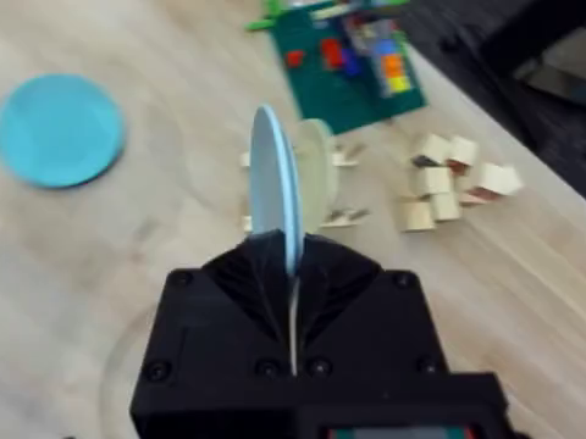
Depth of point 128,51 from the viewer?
471 mm
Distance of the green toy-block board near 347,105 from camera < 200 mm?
no
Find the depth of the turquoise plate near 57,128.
438 mm
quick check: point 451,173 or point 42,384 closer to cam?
point 42,384
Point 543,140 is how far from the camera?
1695 mm
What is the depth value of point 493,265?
544 mm
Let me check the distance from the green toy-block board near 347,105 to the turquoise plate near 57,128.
311 mm
